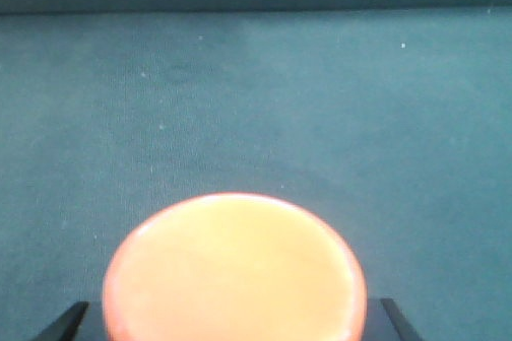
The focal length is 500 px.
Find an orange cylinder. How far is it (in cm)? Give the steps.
Pixel: (234, 293)
Edge pixels: (106, 324), (363, 324)
Apparent span = 363 - 106 = 257 px
Actual span ~ 4.3 cm
Depth = focal length * actual span / apparent span = 500 * 4.3 / 257 = 8.4 cm
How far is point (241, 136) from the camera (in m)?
0.629
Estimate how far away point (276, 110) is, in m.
0.669
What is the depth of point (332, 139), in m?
0.632
